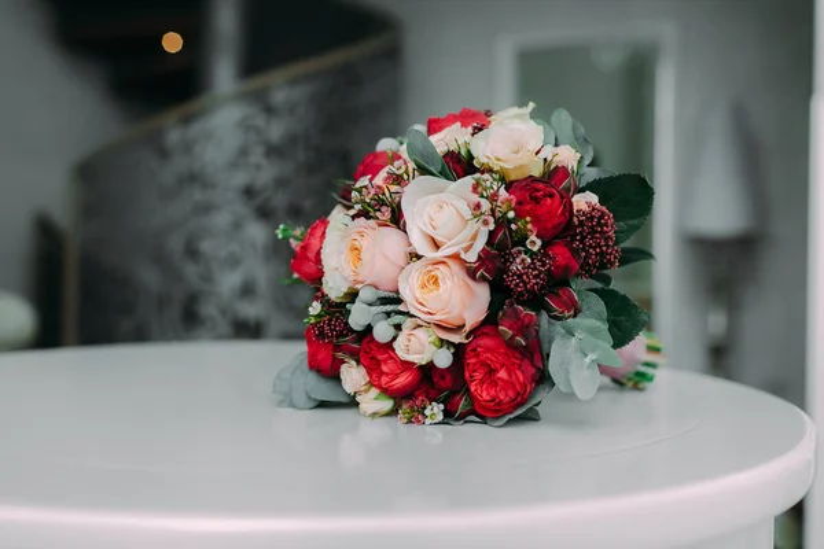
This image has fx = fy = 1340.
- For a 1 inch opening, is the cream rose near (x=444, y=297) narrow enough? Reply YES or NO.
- NO
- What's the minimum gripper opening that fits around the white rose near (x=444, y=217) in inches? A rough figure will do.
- 3 inches
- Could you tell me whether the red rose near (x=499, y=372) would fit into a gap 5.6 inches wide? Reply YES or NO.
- YES
